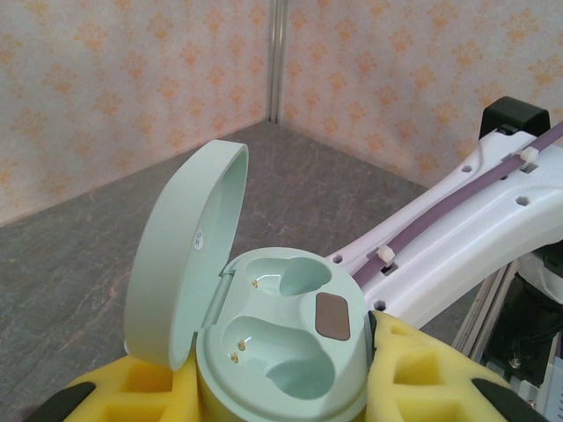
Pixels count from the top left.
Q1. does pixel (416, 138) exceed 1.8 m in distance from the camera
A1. Nope

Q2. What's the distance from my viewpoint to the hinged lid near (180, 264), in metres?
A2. I'd say 0.057 m.

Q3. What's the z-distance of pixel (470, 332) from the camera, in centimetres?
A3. It's 50.9 cm away.

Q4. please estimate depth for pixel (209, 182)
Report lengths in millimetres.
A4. 67 mm or so.

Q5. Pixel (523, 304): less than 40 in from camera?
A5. Yep

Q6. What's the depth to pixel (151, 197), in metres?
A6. About 0.717 m.

